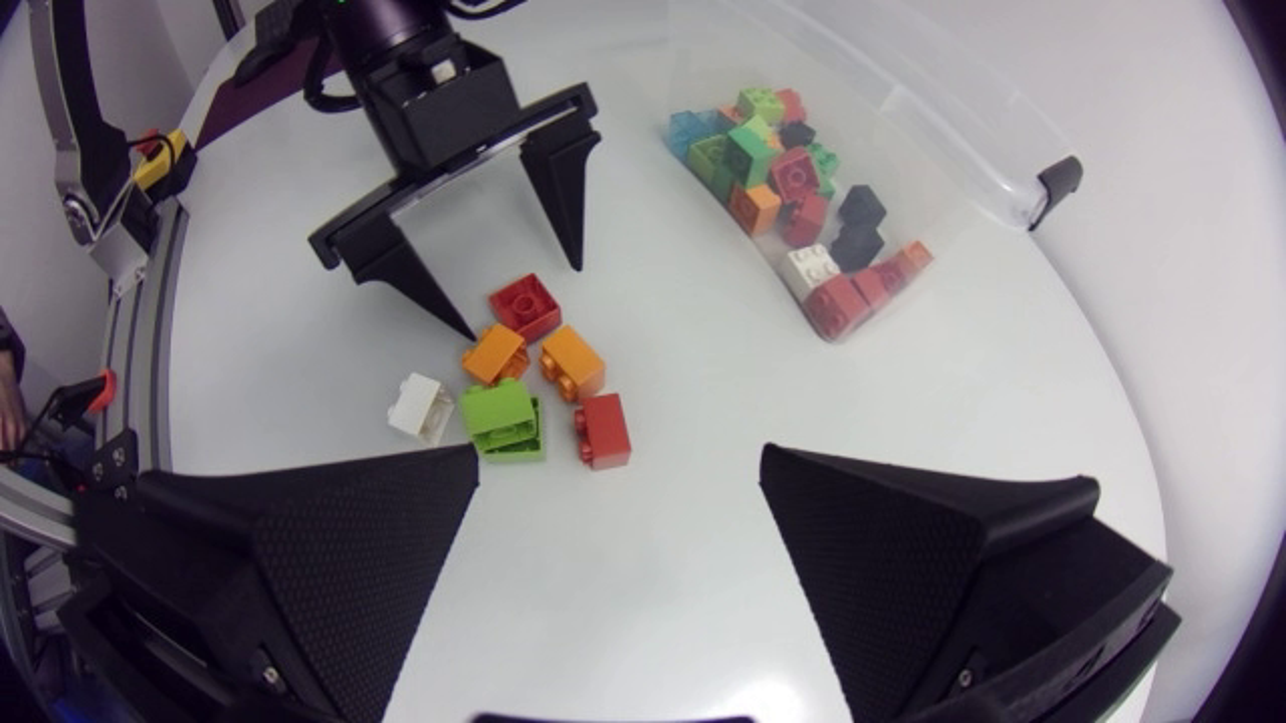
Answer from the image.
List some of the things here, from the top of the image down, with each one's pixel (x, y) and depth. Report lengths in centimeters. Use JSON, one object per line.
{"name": "green toy brick", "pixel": [764, 103], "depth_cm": 23.3}
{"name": "red toy brick", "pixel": [794, 111], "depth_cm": 21.5}
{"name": "blue toy brick", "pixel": [686, 127], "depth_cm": 32.9}
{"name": "clear plastic bin", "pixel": [846, 139], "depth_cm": 19.1}
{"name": "green toy brick", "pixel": [706, 155], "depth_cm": 32.6}
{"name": "green toy brick", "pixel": [750, 159], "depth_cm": 27.8}
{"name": "green toy brick", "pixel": [826, 161], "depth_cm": 21.3}
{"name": "red toy brick", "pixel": [794, 175], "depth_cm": 24.4}
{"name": "orange toy brick", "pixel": [754, 209], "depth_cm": 30.3}
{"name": "red toy brick", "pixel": [808, 215], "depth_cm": 25.1}
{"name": "white toy brick", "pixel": [804, 270], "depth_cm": 27.8}
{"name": "red toy brick", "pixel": [869, 284], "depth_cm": 22.7}
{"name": "red toy brick", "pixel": [525, 306], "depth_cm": 26.9}
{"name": "red toy brick", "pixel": [836, 306], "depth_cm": 26.3}
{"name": "orange toy brick", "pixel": [499, 352], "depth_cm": 23.5}
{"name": "orange toy brick", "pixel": [567, 360], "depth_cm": 23.5}
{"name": "white toy brick", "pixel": [422, 408], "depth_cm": 21.7}
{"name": "green toy brick", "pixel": [499, 416], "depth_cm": 19.6}
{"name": "red toy brick", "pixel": [599, 422], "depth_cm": 22.1}
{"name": "green toy brick", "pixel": [531, 450], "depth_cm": 22.7}

